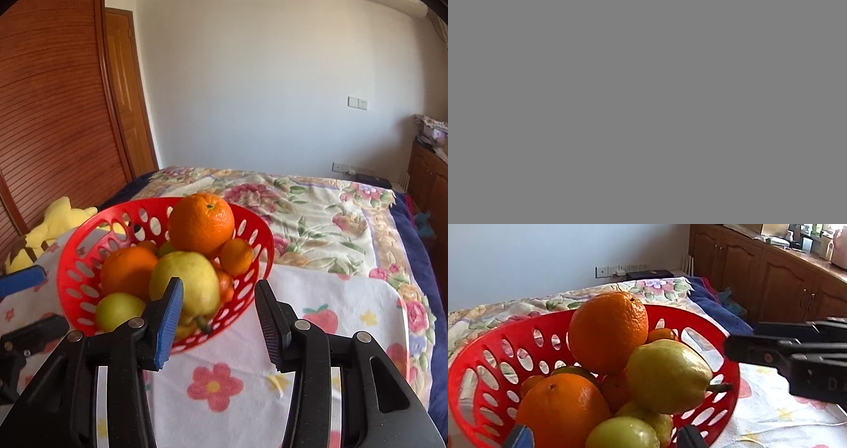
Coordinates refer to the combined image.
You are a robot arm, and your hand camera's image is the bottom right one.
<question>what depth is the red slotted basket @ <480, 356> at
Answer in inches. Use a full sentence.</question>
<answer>From the lens, the red slotted basket @ <480, 356> is about 9.9 inches away.</answer>
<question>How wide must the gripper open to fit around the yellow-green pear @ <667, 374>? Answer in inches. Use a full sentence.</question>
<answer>The real width of the yellow-green pear @ <667, 374> is roughly 2.5 inches.</answer>
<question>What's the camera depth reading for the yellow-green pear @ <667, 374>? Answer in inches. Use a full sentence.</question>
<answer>As far as I can tell, the yellow-green pear @ <667, 374> is 7.9 inches from the camera.</answer>
